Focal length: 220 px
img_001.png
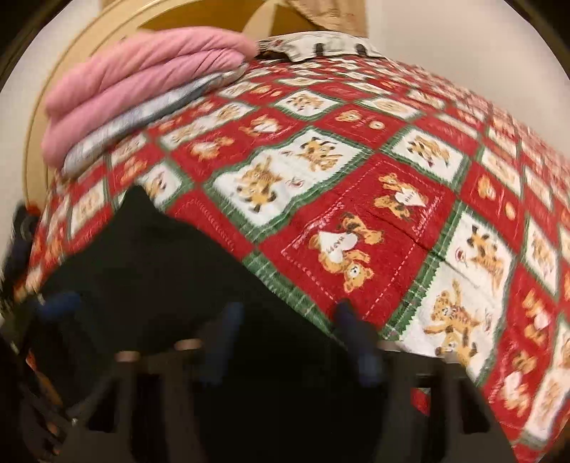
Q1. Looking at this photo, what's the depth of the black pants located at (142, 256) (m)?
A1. 0.135 metres

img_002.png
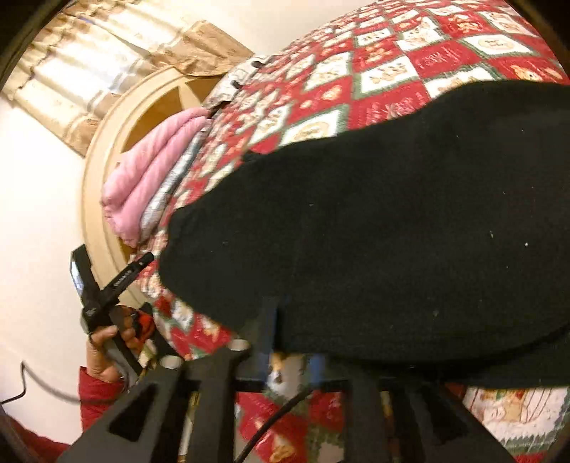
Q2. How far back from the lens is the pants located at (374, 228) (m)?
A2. 0.103 metres

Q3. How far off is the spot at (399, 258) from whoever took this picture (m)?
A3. 0.084 metres

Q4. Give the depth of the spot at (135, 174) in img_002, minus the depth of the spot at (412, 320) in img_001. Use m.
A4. 0.449 metres

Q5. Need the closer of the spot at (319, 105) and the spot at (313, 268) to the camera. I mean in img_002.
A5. The spot at (313, 268)

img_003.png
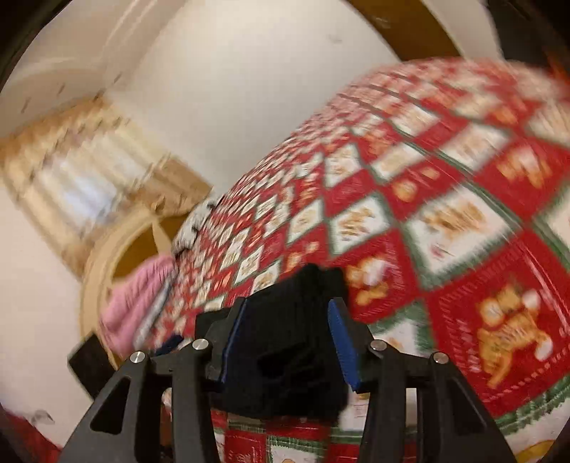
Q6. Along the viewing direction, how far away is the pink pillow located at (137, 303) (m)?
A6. 0.802 metres

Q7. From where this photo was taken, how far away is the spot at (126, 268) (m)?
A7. 1.144 metres

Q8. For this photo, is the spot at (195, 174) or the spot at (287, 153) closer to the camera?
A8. The spot at (287, 153)

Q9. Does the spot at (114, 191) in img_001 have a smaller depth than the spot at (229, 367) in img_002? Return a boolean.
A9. False

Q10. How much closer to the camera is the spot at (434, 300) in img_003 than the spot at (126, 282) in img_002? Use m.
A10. 0.131 metres

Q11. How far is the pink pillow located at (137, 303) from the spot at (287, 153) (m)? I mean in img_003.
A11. 0.978 metres

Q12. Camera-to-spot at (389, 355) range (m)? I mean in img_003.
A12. 0.067 metres

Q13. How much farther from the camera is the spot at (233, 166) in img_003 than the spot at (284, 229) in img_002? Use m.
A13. 2.051 metres

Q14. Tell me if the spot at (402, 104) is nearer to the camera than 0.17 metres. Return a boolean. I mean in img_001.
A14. False

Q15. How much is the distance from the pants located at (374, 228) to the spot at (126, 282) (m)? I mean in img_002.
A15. 0.325 metres

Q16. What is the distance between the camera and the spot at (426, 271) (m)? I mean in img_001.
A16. 0.125 metres

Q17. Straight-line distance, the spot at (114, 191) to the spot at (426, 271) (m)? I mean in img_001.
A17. 0.340 metres

